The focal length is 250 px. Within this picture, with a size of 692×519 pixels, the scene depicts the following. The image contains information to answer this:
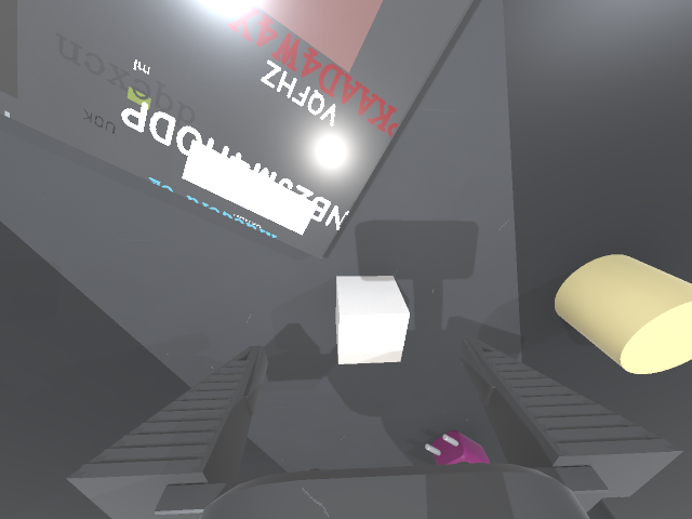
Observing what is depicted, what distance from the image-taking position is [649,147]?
0.121 m

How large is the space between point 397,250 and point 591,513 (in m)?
0.372

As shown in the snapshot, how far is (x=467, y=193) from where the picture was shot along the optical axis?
125mm

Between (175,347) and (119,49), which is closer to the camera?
(119,49)

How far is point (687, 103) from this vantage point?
113mm

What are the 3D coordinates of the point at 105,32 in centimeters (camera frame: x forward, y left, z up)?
(8.0, 7.7, 7.2)

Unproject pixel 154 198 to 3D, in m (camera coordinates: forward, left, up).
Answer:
(0.115, 0.088, 0.028)

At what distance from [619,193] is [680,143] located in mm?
30

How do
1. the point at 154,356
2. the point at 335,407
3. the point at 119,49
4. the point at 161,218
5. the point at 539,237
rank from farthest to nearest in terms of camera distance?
1. the point at 335,407
2. the point at 154,356
3. the point at 539,237
4. the point at 161,218
5. the point at 119,49

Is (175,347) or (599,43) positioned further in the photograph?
(175,347)

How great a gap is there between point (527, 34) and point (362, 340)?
0.467 feet

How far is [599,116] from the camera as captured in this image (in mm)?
113

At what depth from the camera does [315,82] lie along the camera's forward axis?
9.0 cm

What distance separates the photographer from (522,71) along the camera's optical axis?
0.336ft

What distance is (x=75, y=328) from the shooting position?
5.76 inches

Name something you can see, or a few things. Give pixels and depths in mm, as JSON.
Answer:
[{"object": "charger", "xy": [456, 449], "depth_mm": 218}, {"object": "block", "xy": [370, 319], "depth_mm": 116}, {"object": "cylinder", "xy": [630, 313], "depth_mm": 124}]

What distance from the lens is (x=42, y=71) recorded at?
8.3 centimetres

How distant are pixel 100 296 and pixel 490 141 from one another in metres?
0.214
